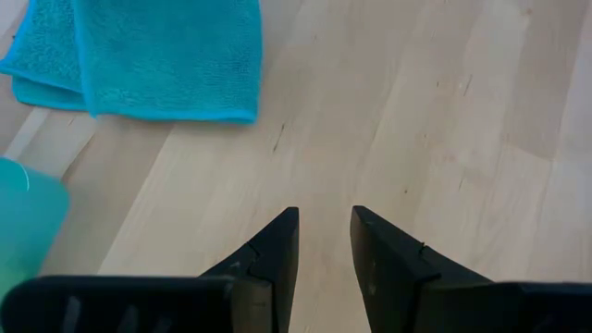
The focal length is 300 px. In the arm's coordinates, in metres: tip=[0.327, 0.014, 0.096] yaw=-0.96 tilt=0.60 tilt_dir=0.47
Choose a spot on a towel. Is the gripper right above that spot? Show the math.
Towel: pixel (149, 59)
Spot straight below the gripper: (299, 232)
Gap right in the picture ≈ -0.109 m
Gap up in the picture ≈ 0.120 m
Picture right, in the arm's axes = (cos(yaw), sin(yaw)) = (cos(-0.96), sin(-0.96)) = (0.574, -0.819)
Picture up, in the arm's axes = (-sin(yaw), cos(yaw)) = (0.819, 0.574)
Move = gap right × picture right + gap up × picture up = -0.109 × (0.574, -0.819) + 0.120 × (0.819, 0.574) = (0.036, 0.158) m
Target = tip + move = (0.327, 0.014) + (0.036, 0.158) = (0.363, 0.172) m
Distance to move = √(0.036² + 0.158²) = 0.162 m
Lined up (within 0.02 m)? 0.162 ≥ 0.02, so no
